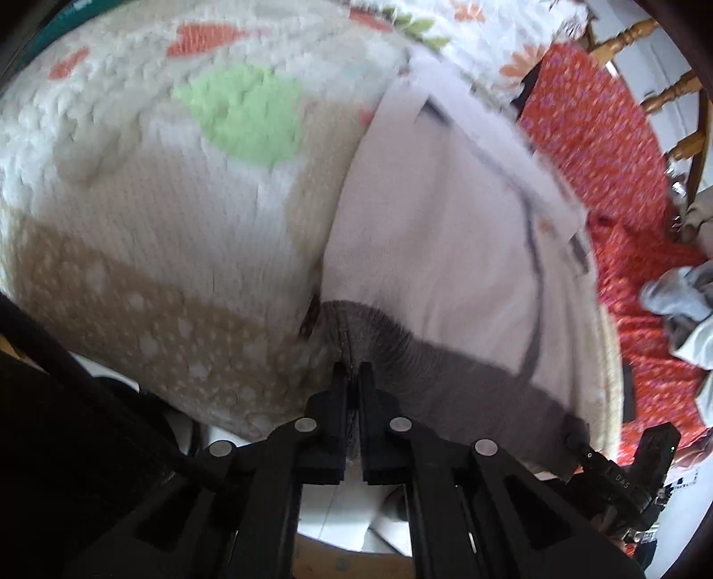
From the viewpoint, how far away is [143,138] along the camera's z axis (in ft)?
0.290

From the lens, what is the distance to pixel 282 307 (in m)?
0.128

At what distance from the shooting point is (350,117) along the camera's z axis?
162mm

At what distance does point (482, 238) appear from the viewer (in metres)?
0.195

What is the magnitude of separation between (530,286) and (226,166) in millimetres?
250

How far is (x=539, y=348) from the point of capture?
0.202 m

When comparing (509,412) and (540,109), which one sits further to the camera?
(540,109)

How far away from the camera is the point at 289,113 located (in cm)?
13.4

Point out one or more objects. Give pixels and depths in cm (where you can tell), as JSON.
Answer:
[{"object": "grey ribbed hem", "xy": [401, 347], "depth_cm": 13.8}, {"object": "quilt", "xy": [156, 201], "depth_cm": 9.4}, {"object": "wooden chair", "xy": [669, 89]}, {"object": "pale pink sweater", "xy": [446, 223], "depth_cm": 17.5}]

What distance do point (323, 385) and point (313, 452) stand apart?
0.259 ft

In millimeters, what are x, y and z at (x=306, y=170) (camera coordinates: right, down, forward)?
(-25, -68, 133)

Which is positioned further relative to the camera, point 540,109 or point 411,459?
point 540,109

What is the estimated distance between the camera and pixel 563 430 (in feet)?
0.689

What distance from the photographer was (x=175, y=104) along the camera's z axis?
98 mm

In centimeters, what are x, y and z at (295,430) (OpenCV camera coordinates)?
(-1.7, 3.9, 7.3)

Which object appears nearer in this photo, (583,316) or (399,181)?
(399,181)

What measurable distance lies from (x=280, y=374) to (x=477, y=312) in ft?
0.429

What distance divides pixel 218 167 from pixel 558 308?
0.322 m
